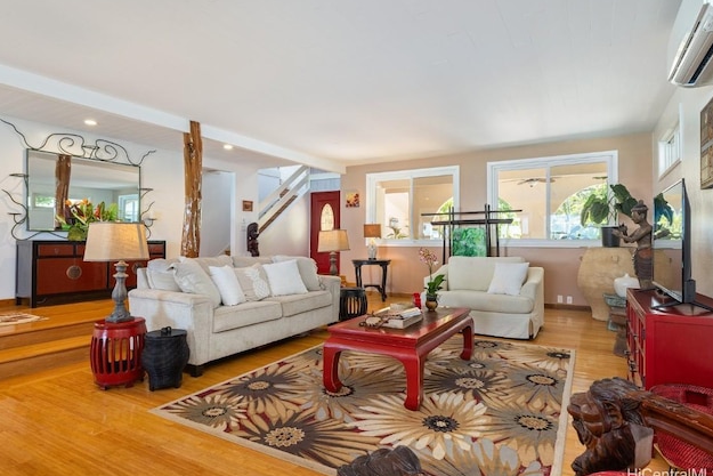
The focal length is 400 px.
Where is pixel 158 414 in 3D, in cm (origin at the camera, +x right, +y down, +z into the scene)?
(-122, 109, 244)

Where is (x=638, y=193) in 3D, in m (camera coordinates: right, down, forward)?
(3.93, -0.62, 5.54)

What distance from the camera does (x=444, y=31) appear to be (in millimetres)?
2924

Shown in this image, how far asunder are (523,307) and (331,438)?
2815mm

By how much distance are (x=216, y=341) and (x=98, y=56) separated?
258 cm

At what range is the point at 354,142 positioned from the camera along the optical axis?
245 inches

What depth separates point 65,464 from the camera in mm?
1900

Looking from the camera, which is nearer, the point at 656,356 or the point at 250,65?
the point at 656,356

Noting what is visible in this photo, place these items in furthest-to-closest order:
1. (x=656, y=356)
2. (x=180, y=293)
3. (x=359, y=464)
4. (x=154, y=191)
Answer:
(x=154, y=191) → (x=180, y=293) → (x=656, y=356) → (x=359, y=464)

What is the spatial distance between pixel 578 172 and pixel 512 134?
1319 mm

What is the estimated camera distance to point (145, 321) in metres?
3.21

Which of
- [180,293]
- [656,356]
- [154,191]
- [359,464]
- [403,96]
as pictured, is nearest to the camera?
[359,464]

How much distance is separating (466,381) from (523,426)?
2.35ft

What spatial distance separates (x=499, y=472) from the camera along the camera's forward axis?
183 cm

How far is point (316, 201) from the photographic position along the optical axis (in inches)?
385

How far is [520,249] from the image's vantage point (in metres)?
6.39

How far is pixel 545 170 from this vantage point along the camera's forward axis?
20.5 ft

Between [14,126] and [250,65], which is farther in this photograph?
[14,126]

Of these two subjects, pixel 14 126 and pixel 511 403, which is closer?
pixel 511 403

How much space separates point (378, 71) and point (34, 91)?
3.23m

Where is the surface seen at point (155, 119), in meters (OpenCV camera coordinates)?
(-2.39, -1.41, 4.72)

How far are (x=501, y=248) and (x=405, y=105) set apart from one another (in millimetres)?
3212

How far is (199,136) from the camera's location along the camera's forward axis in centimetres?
511
